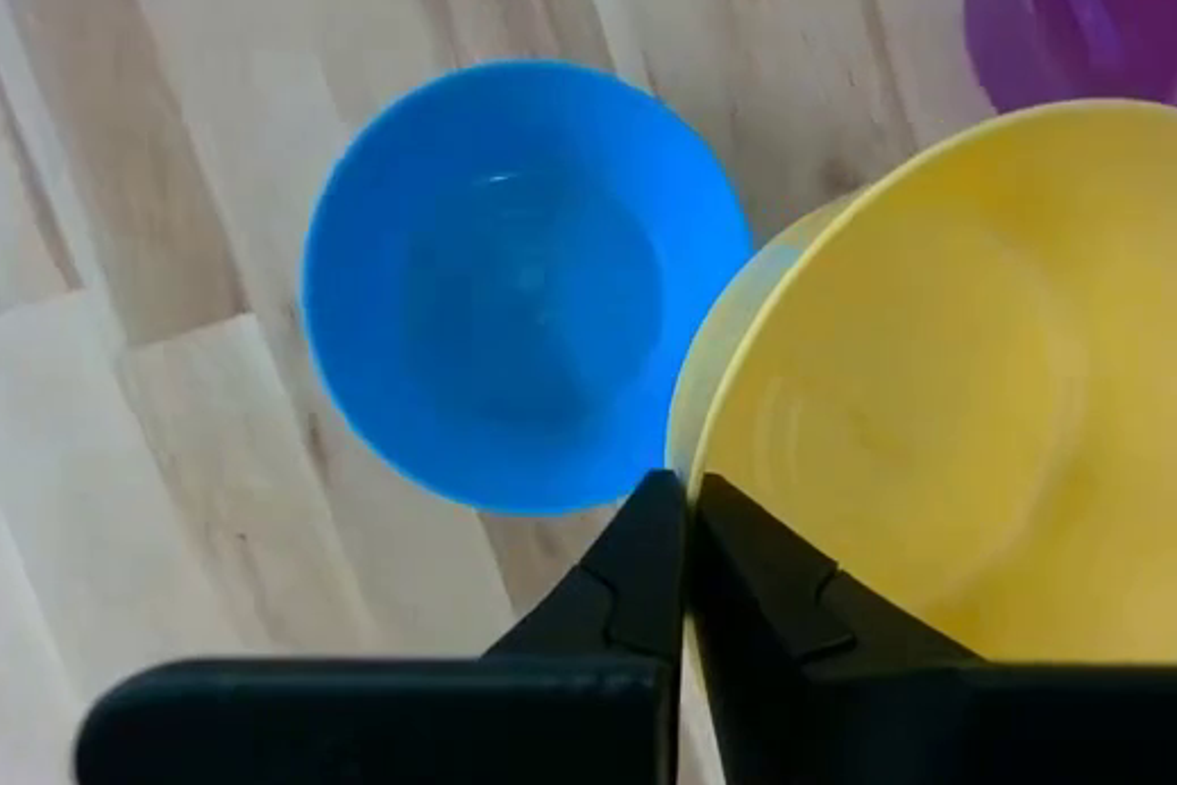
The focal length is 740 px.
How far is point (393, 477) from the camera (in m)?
0.238
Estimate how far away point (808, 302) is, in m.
0.134
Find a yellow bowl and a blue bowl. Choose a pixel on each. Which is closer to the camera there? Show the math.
Yellow bowl: at (1012, 382), depth ≈ 15.3 cm
Blue bowl: at (529, 248), depth ≈ 23.6 cm
Comparison: 15.3 < 23.6
Closer to the camera: yellow bowl
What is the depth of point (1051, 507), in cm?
15.9
